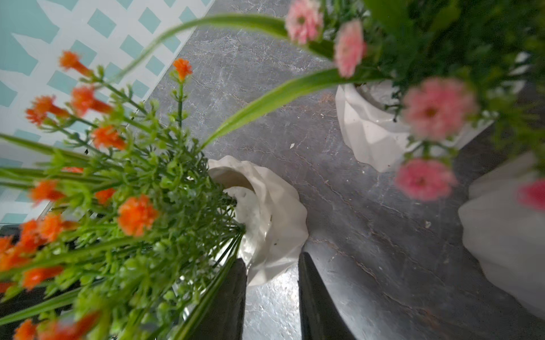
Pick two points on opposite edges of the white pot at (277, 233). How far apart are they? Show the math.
Real size ≈ 8.0 cm
Opposite edges: (247, 161), (285, 270)
Size in pixels = sqrt((285 - 247)^2 + (270 - 161)^2) = 115 px
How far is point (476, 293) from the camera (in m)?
0.120
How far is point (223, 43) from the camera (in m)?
0.303
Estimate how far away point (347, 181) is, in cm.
16.9
